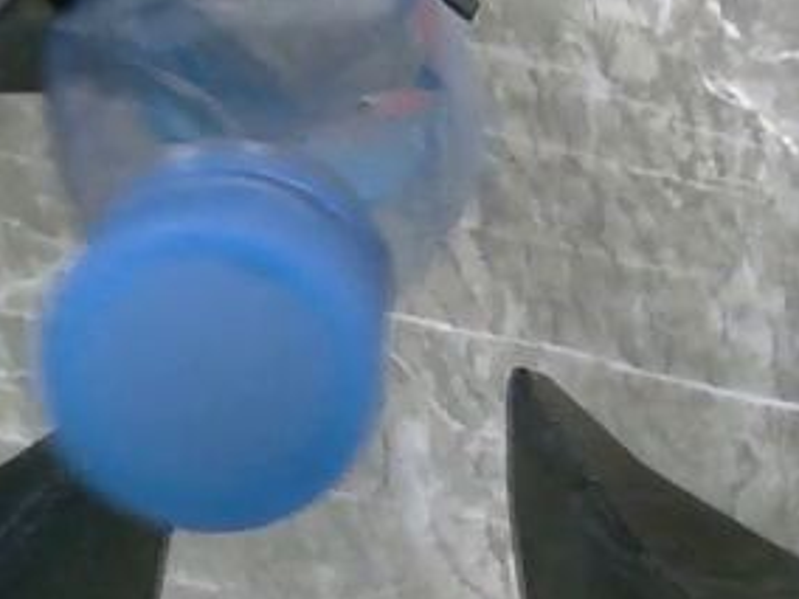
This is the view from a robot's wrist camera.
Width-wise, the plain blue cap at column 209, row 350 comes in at 3.1 cm.
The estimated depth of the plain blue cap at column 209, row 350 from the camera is 10.0 cm.
